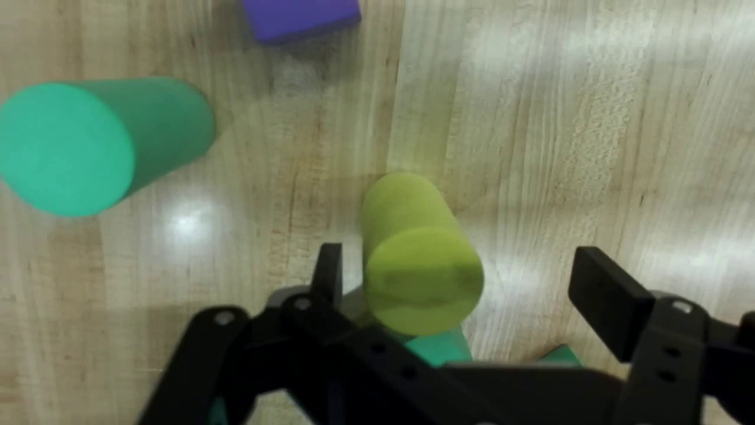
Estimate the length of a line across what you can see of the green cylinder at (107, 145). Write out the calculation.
Real span ≈ 3.8 cm
Endpoints: (104, 79), (111, 207)
Span in the image = √((111 − 104)² + (207 − 79)²) = 128 px
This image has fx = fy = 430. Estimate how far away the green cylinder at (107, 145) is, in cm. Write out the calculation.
Distance = focal length × real span ÷ span in the image = 430 × 3.8 ÷ 128 = 12.8 cm
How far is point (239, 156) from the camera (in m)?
0.199
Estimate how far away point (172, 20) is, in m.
0.181
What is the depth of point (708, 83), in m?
0.191
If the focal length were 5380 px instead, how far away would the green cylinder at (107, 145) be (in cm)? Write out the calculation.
Distance = focal length × real span ÷ span in the image = 5380 × 3.8 ÷ 128 = 159.7 cm
